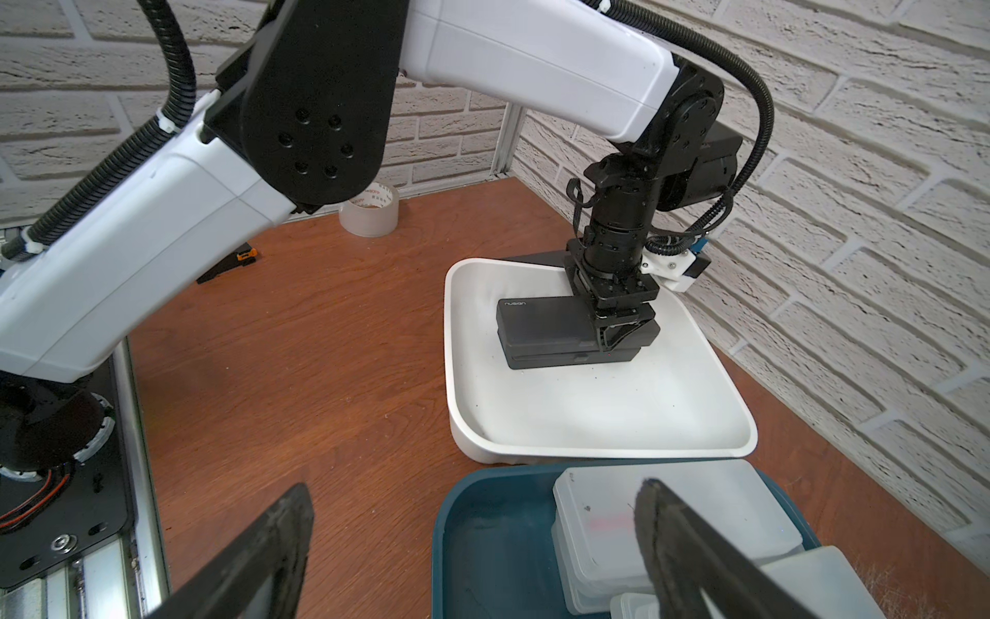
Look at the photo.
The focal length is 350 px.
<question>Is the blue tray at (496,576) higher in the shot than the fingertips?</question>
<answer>No.</answer>
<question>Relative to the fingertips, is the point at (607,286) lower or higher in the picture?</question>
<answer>Higher.</answer>
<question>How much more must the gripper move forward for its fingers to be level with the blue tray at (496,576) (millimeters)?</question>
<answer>109 millimeters.</answer>
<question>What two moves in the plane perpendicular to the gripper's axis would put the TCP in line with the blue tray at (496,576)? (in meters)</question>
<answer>Right by 0.015 meters, down by 0.245 meters.</answer>
